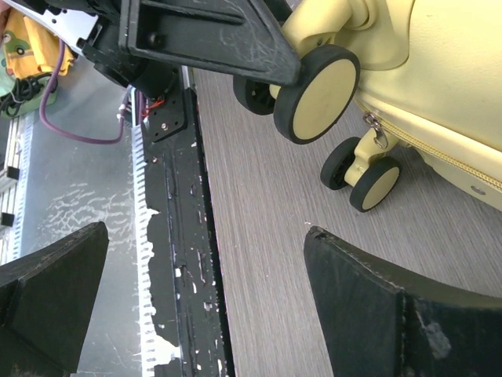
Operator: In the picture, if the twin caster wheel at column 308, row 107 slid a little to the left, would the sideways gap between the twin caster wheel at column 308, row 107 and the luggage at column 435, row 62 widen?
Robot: Yes.
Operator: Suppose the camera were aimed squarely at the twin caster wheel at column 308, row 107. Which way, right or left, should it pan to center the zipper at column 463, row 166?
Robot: Right.
